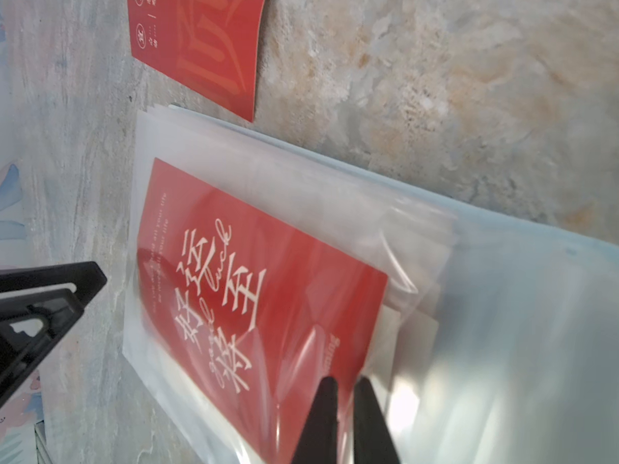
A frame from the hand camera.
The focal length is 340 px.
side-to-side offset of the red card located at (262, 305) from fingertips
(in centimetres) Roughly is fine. 3 centimeters left
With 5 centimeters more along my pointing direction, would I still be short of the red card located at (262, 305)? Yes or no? no
